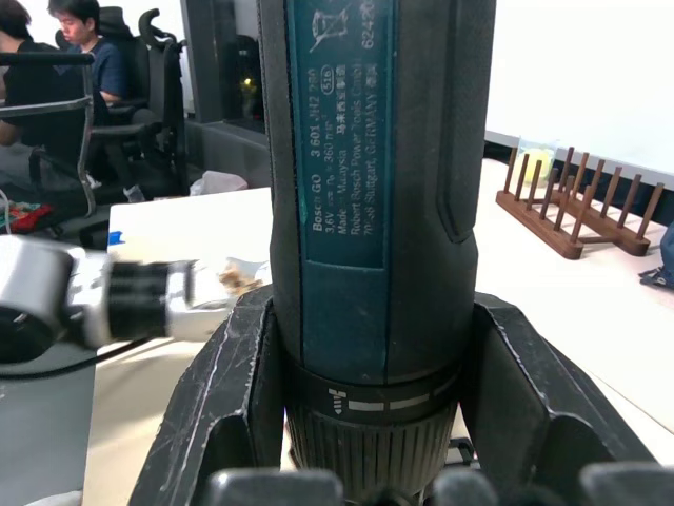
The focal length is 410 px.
Are the camera and the point at (528, 192) separated by more than 0.3 m?
(1) Yes
(2) No
(1)
Can you tell how far the point at (270, 374) is from the camera?
(1) 0.127 m
(2) 0.036 m
(3) 0.019 m
(4) 0.068 m
(4)
Now determine: the point at (429, 302) or the point at (101, 358), which is farther from the camera?
(1) the point at (101, 358)
(2) the point at (429, 302)
(1)
Tell me how far it is between the point at (399, 160) and the point at (429, 302).
0.023 m
